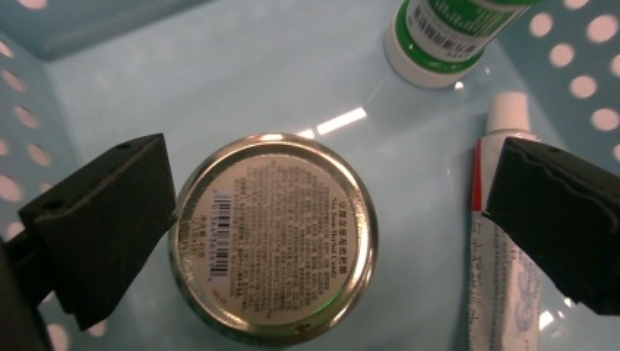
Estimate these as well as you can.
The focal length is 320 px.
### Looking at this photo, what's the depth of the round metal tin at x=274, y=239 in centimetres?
~10.1 cm

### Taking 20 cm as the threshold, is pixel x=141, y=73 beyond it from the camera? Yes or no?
No

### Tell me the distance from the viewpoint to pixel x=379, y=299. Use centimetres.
~12.3 cm

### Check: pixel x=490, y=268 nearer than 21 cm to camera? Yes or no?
Yes

